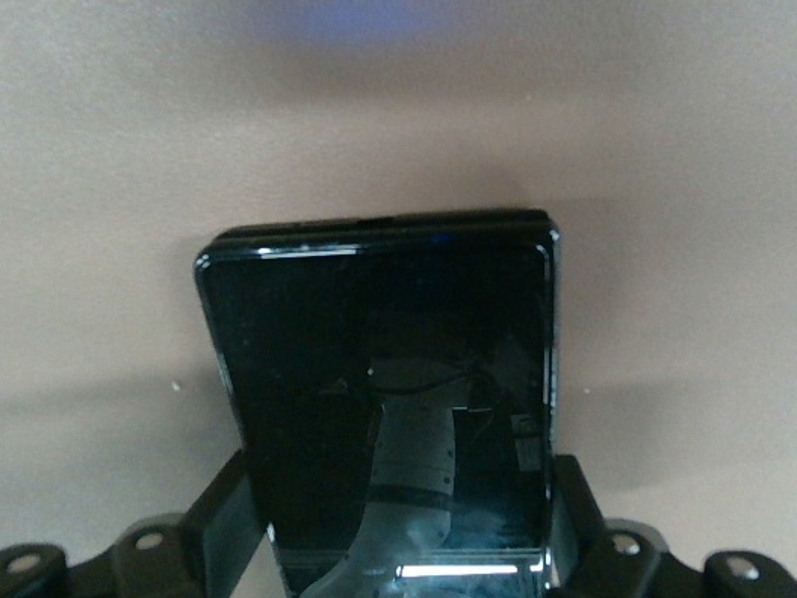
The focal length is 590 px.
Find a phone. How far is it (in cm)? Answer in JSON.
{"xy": [387, 344], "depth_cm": 12.3}
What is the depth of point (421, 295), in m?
0.119
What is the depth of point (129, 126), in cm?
10.8
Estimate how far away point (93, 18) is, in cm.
10.0
